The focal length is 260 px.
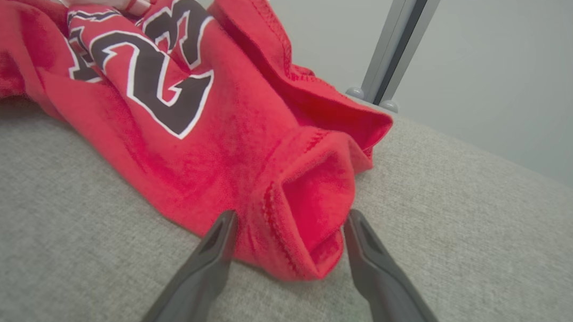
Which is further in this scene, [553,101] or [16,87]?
[553,101]

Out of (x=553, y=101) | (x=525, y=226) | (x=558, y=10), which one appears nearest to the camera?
(x=525, y=226)

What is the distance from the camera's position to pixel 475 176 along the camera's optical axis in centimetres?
17.9

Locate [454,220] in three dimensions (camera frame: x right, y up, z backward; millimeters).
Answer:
(89, -32, -136)

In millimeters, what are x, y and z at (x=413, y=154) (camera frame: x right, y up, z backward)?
(88, 4, -183)

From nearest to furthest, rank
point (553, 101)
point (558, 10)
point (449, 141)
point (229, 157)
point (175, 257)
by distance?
point (175, 257) → point (229, 157) → point (449, 141) → point (558, 10) → point (553, 101)

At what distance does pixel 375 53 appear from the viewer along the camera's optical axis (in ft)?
1.674

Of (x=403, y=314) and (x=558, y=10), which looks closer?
(x=403, y=314)

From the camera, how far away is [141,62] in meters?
0.142

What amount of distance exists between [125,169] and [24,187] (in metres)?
0.042

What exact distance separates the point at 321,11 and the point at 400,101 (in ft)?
0.729

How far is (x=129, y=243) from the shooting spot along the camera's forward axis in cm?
9.4

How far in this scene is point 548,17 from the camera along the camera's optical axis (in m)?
0.378

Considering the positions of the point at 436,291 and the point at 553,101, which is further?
the point at 553,101

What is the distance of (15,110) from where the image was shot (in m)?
0.140

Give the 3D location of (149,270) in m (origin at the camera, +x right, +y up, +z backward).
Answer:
(-0.048, -0.038, -0.088)

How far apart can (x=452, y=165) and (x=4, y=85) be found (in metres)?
0.254

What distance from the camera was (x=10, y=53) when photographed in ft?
0.377

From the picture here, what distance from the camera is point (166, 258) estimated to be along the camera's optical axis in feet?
0.300

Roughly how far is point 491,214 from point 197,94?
0.176 meters

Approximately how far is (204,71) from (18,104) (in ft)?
0.351

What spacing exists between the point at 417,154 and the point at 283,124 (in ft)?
0.396

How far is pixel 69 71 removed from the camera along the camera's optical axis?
13.8 centimetres
